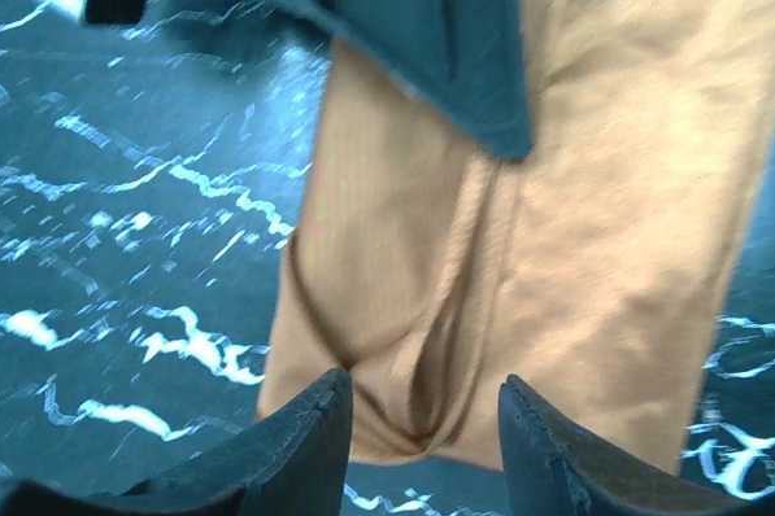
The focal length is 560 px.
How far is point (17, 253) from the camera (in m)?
0.27
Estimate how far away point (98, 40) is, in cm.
24.2
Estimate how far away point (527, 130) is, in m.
0.19
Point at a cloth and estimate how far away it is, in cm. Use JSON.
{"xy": [480, 267], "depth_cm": 21.4}
